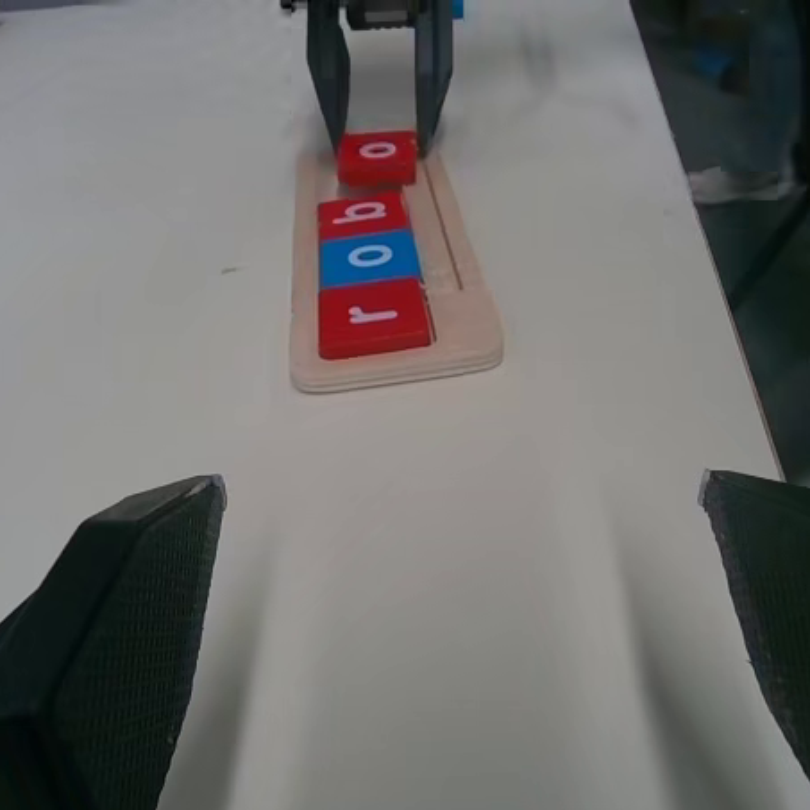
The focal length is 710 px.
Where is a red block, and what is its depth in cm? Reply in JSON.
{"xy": [376, 317], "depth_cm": 21.5}
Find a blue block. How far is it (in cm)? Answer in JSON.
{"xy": [356, 260], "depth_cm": 23.8}
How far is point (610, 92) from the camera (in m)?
0.334
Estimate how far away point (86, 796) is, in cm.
6.2
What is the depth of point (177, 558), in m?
0.087
